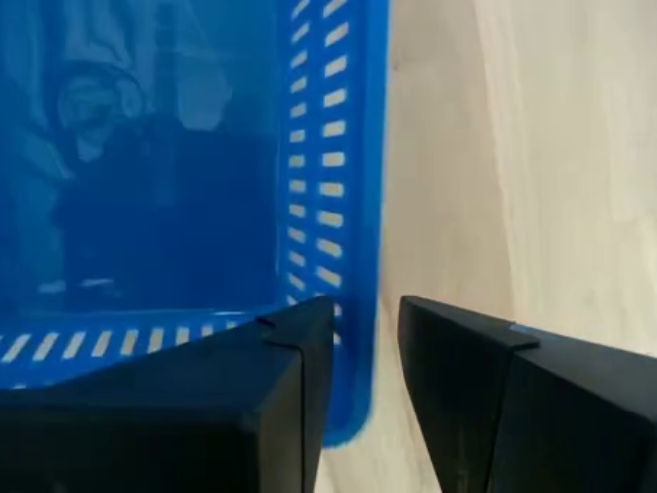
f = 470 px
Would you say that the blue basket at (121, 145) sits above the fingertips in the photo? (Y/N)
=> Y
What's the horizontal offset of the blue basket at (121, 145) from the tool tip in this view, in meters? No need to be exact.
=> 0.07m to the left
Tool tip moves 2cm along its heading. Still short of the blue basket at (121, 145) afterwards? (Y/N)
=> Y
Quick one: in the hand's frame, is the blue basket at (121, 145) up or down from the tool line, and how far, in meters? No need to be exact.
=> 0.03m up
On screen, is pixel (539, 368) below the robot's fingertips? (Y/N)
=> Y
